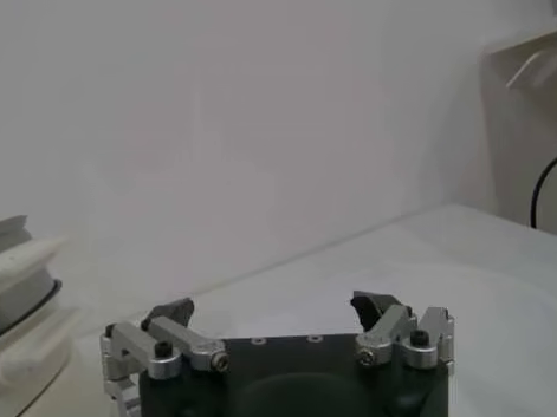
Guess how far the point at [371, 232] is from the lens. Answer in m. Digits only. 0.651
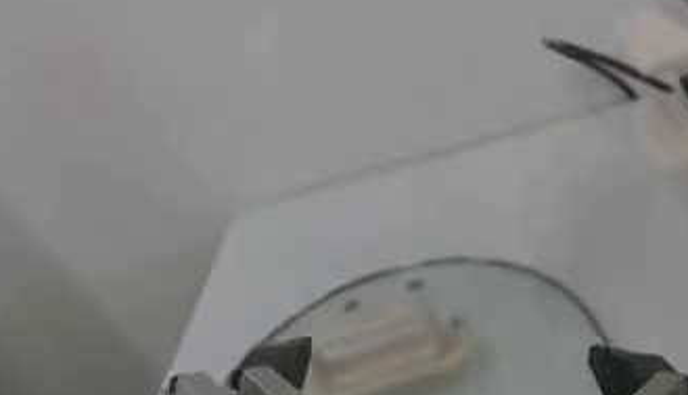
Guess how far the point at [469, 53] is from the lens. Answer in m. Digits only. 0.679
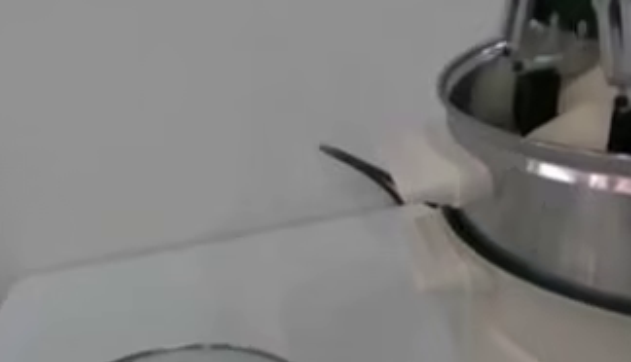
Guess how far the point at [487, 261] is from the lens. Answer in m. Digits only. 0.352
